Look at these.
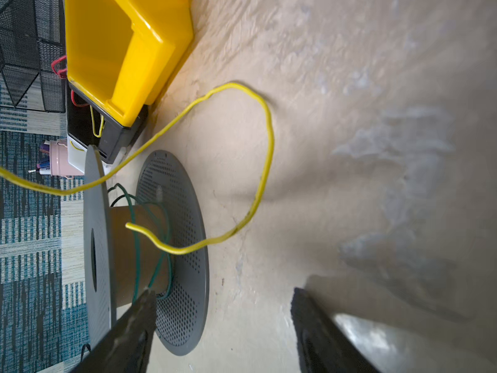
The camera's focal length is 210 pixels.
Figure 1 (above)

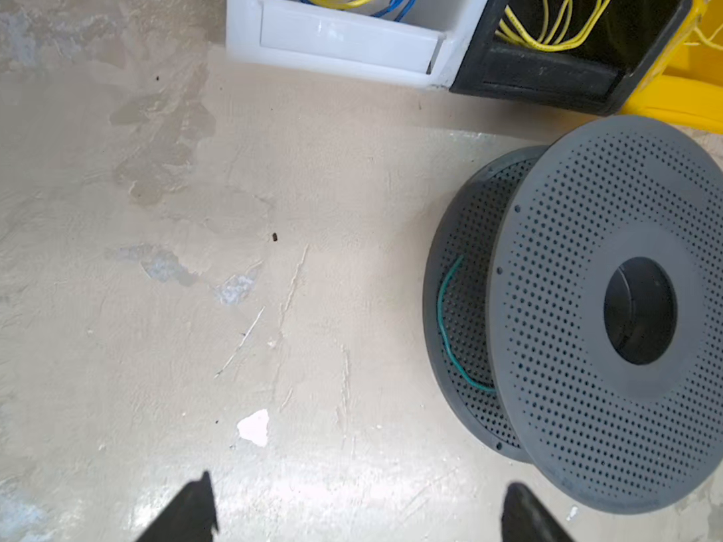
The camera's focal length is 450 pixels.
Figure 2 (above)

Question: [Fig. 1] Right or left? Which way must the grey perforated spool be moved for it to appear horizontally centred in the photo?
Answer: Right.

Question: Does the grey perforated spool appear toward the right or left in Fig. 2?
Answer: Right.

